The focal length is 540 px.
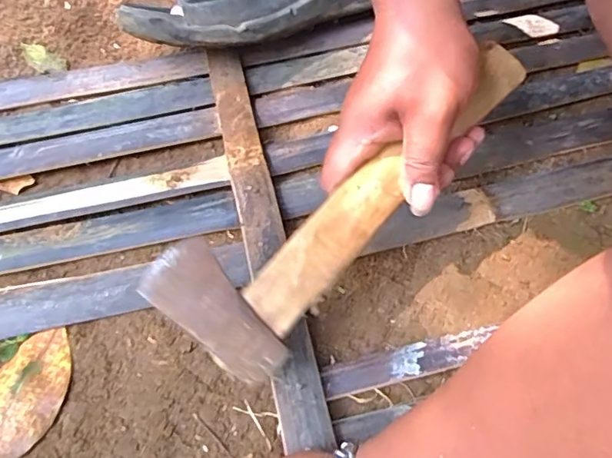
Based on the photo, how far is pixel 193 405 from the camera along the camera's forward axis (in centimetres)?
34.4

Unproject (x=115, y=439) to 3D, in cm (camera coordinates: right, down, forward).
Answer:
(-11.8, 13.0, 33.2)

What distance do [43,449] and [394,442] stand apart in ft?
0.733

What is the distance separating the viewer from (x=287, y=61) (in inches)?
19.73

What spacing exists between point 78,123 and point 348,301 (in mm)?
280

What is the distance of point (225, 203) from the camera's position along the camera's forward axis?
41.3 centimetres

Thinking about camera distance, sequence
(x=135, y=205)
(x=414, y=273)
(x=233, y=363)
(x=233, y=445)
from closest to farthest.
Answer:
1. (x=233, y=363)
2. (x=233, y=445)
3. (x=414, y=273)
4. (x=135, y=205)

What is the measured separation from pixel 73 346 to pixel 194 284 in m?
0.121

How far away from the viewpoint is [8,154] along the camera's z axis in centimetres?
44.2

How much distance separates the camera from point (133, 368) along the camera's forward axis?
35.7 cm

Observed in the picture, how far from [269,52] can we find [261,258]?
22.1cm

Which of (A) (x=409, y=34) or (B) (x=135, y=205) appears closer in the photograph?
(A) (x=409, y=34)

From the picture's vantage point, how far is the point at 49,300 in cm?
37.2

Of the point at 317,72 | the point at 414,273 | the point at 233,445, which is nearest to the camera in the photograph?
the point at 233,445

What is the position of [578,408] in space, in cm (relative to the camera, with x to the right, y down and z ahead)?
(7.1, 4.7, 14.0)

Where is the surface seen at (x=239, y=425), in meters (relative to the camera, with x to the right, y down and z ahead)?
(-0.041, 0.123, 0.336)

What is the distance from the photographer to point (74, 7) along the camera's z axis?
1.870 feet

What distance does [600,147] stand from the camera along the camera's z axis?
1.433ft

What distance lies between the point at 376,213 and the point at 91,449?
226 millimetres

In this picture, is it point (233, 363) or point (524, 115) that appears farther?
point (524, 115)

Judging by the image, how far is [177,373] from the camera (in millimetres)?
353

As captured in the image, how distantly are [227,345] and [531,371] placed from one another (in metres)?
0.178
